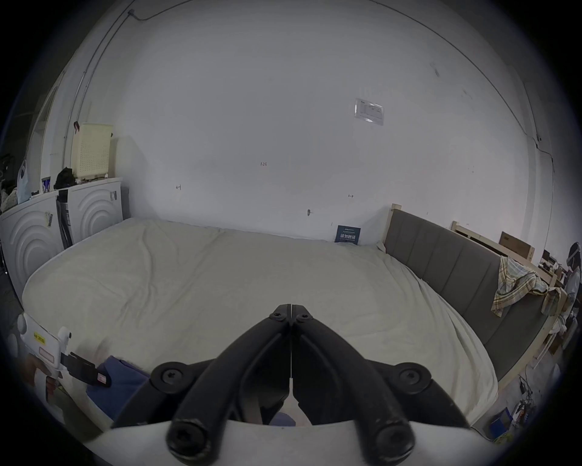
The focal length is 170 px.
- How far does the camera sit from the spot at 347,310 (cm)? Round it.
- around 51 cm
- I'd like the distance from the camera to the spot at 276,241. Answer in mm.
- around 1031 mm
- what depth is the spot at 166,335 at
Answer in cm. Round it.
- around 31 cm
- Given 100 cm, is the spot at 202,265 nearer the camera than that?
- yes
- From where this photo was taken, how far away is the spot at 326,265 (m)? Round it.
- around 0.81 m
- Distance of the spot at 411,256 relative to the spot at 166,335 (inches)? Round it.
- around 43 in
